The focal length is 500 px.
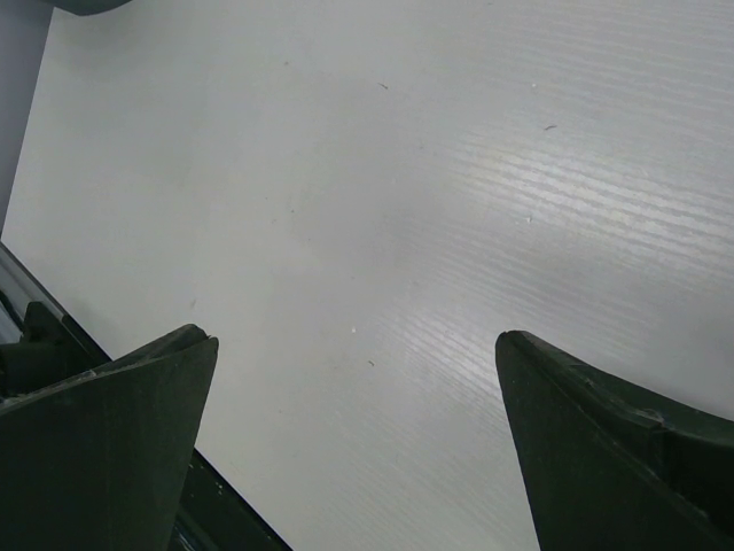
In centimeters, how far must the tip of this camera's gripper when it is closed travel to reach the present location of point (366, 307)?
15.7

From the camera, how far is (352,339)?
311 mm

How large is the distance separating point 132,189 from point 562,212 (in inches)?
15.27

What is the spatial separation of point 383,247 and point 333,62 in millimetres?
133

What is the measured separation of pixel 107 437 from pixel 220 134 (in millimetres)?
344

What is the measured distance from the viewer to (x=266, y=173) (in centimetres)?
36.1

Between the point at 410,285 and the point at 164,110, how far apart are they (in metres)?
0.297

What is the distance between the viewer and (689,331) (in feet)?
0.695

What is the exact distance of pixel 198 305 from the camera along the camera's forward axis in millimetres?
398

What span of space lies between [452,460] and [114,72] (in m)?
0.481

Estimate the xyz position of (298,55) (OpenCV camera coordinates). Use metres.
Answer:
(-0.048, -0.156, 0.348)

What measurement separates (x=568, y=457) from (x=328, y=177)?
25.9 centimetres

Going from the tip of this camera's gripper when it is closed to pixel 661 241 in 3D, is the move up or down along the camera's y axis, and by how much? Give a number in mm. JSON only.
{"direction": "up", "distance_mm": 33}

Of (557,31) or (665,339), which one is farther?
(557,31)

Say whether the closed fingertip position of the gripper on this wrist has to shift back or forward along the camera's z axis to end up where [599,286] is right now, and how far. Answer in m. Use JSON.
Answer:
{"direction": "forward", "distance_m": 0.084}

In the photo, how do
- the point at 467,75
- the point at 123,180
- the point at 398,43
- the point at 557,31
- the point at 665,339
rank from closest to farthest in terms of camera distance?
the point at 665,339, the point at 557,31, the point at 467,75, the point at 398,43, the point at 123,180

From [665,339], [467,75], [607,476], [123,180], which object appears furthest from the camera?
[123,180]

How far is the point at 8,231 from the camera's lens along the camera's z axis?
24.48 inches

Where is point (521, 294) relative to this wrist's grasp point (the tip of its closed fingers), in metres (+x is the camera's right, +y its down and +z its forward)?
(0.083, -0.008, 0.104)

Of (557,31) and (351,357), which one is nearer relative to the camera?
(557,31)

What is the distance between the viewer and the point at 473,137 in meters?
0.272

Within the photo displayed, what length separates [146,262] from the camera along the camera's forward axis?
0.444 metres

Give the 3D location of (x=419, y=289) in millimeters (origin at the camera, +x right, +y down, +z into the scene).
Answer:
(30, 8, 286)

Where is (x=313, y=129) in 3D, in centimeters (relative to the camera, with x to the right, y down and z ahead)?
(-3.6, -10.0, 33.7)

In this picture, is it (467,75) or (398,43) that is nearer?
(467,75)

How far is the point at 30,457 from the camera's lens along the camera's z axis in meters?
0.067

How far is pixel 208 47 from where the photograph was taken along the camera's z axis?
16.01 inches
